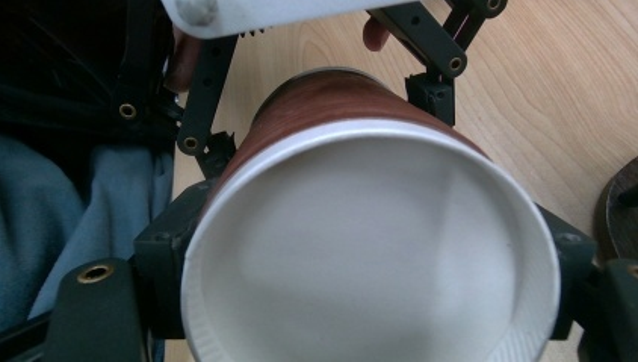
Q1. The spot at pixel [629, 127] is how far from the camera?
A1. The depth is 185 millimetres.

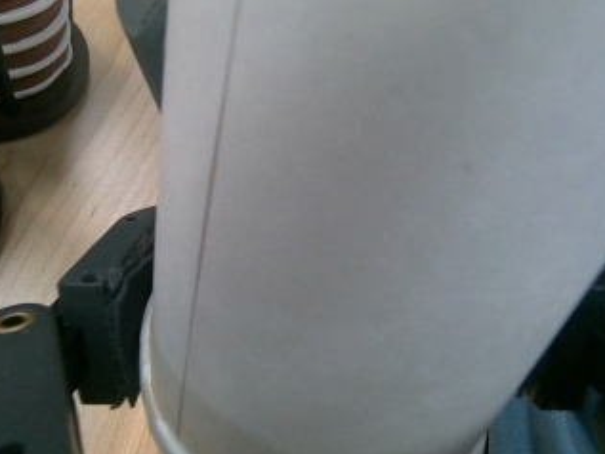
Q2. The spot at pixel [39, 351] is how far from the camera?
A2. The depth is 51 millimetres.

